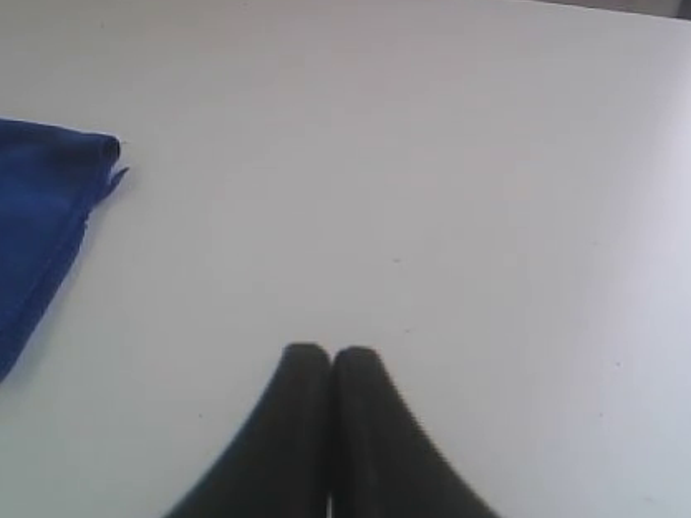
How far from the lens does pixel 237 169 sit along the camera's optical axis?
0.44 m

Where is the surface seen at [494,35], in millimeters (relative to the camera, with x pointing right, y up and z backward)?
(115, 172, -621)

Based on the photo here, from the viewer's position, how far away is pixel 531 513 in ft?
0.97

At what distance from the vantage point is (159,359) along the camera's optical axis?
0.33 metres

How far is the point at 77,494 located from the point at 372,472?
22.5 cm

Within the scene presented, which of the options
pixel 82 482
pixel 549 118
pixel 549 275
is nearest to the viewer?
pixel 82 482

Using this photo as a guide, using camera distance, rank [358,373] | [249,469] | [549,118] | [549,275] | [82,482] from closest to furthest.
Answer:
[249,469], [358,373], [82,482], [549,275], [549,118]

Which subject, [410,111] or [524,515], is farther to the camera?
[410,111]

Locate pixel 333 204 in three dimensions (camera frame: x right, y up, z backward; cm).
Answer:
(-0.6, 2.9, -42.6)

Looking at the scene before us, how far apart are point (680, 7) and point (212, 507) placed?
2.862ft

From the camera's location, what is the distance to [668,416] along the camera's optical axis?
1.108ft

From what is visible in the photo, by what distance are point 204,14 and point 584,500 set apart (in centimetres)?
44.4

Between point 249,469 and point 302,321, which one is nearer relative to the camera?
point 249,469

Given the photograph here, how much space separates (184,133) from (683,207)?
28.4 cm

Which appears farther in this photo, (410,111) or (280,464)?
(410,111)

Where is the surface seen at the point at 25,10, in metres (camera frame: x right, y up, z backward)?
(-0.228, 0.177, -0.570)

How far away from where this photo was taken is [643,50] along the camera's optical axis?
0.63 m

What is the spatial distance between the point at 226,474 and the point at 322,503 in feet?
0.06

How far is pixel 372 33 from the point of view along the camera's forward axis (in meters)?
0.60

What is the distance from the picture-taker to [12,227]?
0.36 metres

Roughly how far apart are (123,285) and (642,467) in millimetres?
223

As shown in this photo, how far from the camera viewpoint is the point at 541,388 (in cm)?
34.2

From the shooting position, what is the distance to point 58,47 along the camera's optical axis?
53.2 cm
